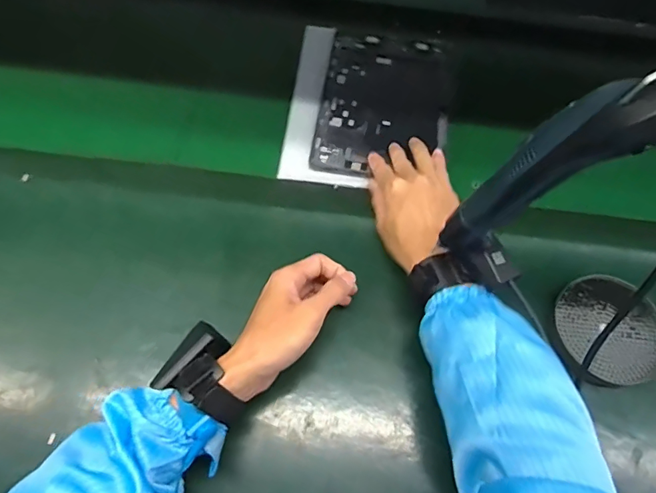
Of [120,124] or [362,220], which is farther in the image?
[120,124]

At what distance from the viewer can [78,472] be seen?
1.078ft

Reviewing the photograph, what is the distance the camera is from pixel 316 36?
2.206 ft

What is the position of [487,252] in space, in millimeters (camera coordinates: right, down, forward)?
(136, 5, 391)

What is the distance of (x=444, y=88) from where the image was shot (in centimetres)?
63.1

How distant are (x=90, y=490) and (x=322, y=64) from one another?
21.57 inches

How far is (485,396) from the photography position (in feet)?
1.10

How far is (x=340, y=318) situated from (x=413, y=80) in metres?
0.36

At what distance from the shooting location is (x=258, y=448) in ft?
1.42

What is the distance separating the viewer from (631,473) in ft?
1.38

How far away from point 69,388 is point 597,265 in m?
0.55

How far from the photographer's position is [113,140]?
1.924ft

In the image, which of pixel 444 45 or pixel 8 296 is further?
pixel 444 45

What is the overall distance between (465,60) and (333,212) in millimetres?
312

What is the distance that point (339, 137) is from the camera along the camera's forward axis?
23.08 inches

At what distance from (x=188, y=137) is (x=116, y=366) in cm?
27.8

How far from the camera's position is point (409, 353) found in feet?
1.54

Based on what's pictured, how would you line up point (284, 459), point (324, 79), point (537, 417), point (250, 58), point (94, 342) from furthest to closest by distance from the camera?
point (250, 58) → point (324, 79) → point (94, 342) → point (284, 459) → point (537, 417)

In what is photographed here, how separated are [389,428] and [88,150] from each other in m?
0.48

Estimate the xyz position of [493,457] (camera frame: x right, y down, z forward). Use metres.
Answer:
(0.118, 0.150, 0.324)

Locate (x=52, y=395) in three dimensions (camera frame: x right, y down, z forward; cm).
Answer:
(-25.7, 13.9, 44.8)

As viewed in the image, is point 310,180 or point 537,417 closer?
point 537,417

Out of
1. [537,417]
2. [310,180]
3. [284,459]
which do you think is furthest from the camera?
[310,180]
